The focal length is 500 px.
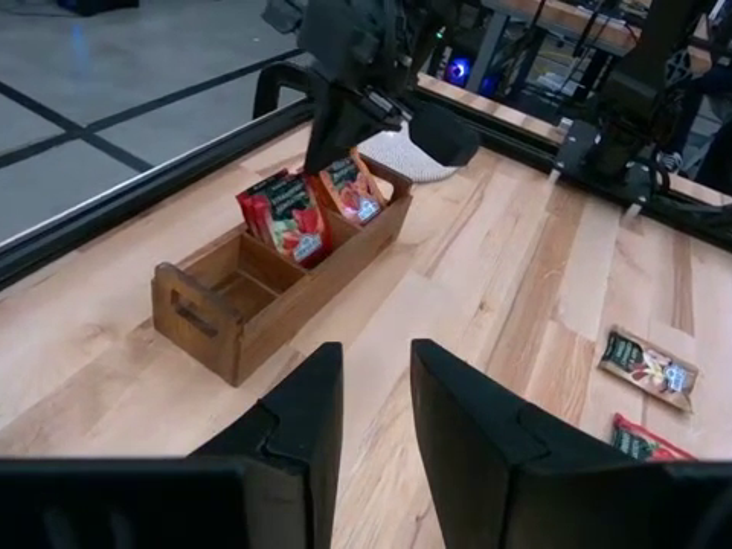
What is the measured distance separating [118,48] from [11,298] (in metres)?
2.97

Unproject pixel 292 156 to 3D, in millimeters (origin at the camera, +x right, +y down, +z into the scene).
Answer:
(-86, -136, 569)

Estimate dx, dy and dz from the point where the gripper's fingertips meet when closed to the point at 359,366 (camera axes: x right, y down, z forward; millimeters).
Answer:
(-9, 48, 255)

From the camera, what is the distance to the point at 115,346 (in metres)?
0.33

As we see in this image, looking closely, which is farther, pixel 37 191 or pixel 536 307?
pixel 37 191

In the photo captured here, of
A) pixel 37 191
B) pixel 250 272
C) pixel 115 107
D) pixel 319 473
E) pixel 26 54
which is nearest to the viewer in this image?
pixel 319 473

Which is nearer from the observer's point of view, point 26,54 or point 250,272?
point 250,272

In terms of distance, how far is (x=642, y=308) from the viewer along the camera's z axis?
50.6 cm

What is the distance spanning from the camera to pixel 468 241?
1.716 ft

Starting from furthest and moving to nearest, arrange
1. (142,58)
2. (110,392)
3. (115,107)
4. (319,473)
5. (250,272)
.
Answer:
(142,58) → (115,107) → (250,272) → (110,392) → (319,473)

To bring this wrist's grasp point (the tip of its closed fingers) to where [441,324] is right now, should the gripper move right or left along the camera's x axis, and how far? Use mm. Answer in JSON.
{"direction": "right", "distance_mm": 59}

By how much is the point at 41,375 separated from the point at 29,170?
6.084 feet

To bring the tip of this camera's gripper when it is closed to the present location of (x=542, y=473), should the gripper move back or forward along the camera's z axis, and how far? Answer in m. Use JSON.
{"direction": "back", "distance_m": 0.055}

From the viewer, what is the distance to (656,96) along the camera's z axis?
1.869ft

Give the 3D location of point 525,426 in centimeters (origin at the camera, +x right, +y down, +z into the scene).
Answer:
(2.1, 2.1, 6.8)

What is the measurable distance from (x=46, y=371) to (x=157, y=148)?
197.7 centimetres

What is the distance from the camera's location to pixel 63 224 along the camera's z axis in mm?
377

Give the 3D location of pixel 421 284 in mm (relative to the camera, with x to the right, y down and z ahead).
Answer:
(50, 9, 454)

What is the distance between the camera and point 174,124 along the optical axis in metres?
2.24

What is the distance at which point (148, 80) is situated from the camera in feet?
8.29

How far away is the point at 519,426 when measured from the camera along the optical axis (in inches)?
2.67

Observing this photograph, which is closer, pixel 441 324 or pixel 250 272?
pixel 250 272

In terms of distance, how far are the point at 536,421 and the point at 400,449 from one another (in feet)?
0.89

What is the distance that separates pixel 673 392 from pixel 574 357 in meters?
0.08

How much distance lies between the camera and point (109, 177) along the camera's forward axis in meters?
1.83

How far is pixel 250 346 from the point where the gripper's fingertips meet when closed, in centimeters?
22.0

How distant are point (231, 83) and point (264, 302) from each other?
8.766 feet
